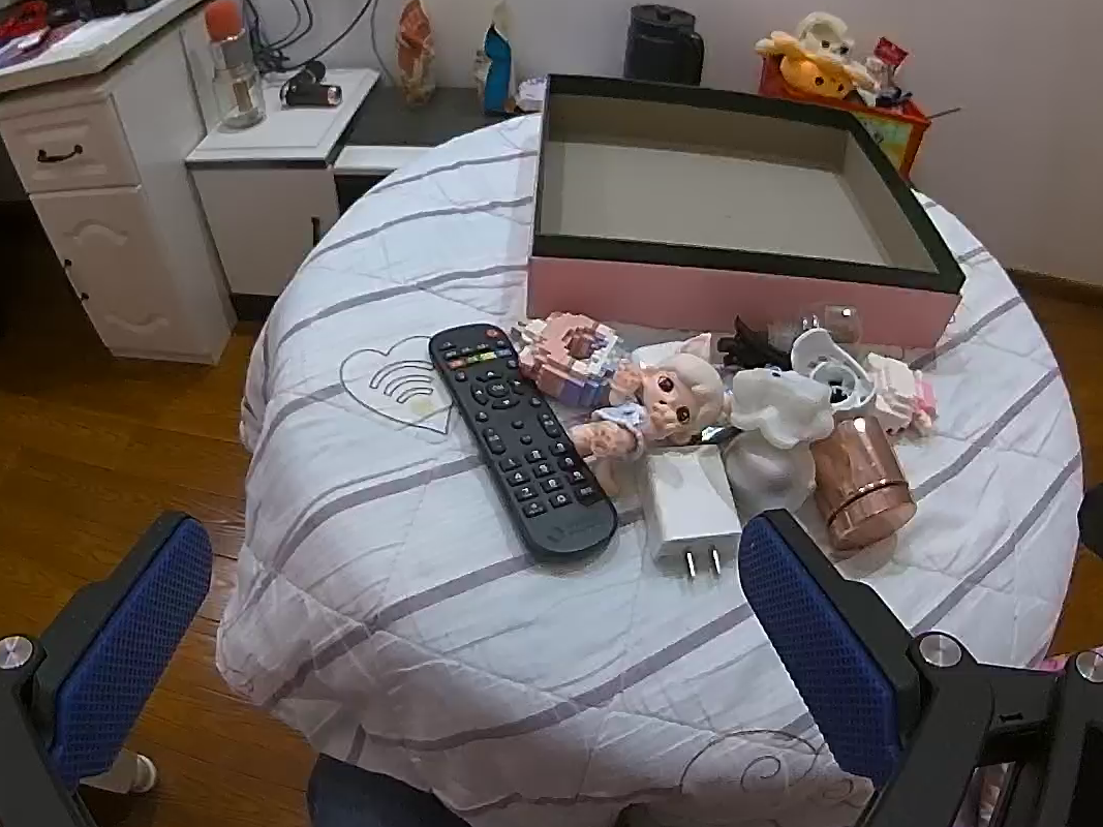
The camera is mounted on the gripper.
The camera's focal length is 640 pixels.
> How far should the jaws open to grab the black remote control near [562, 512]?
4.1 cm.
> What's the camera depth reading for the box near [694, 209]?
44.8 cm.
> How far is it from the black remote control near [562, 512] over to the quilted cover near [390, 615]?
8.8 cm.
